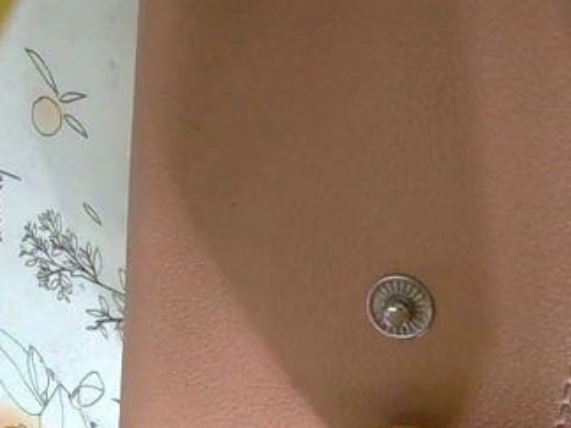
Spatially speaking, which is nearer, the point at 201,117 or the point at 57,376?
the point at 201,117

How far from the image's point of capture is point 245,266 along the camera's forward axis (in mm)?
97

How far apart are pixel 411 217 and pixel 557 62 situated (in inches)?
0.99

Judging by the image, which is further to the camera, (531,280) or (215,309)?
(215,309)

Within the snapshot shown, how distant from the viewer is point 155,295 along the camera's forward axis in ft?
0.35

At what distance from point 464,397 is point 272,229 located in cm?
3.3

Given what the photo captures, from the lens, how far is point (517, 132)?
0.251ft

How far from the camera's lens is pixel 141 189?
0.340ft

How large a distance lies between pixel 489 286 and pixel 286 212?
28 millimetres

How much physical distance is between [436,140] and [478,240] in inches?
0.52

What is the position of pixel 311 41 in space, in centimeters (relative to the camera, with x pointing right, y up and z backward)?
(0.3, 2.1, -8.5)

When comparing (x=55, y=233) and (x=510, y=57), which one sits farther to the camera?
(x=55, y=233)

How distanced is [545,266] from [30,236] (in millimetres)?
111

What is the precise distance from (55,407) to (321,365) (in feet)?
0.28

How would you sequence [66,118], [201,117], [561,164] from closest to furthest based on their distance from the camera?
[561,164]
[201,117]
[66,118]

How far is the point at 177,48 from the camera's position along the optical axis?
95 mm

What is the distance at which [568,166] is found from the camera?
0.245 ft

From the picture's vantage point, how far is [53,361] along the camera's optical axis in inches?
6.08

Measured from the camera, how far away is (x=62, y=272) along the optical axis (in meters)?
0.15

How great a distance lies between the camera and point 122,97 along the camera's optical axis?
5.11 inches

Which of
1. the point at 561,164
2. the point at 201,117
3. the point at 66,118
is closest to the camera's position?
the point at 561,164

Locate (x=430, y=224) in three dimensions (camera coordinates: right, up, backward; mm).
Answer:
(18, -1, -83)

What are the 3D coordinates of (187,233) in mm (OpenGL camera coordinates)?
(-14, -3, -101)
